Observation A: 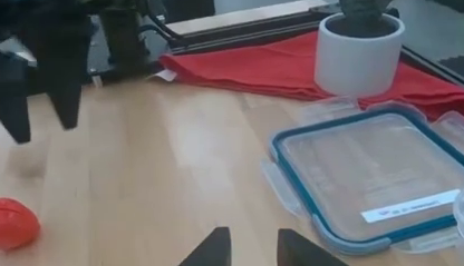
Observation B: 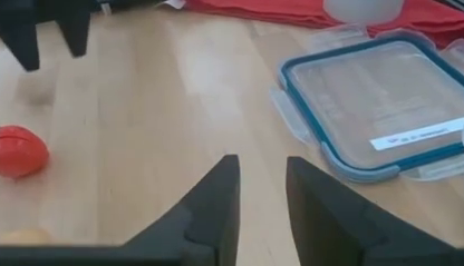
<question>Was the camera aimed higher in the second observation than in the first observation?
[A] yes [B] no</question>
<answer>[B] no</answer>
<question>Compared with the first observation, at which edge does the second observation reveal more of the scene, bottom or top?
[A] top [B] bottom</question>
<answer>[B] bottom</answer>
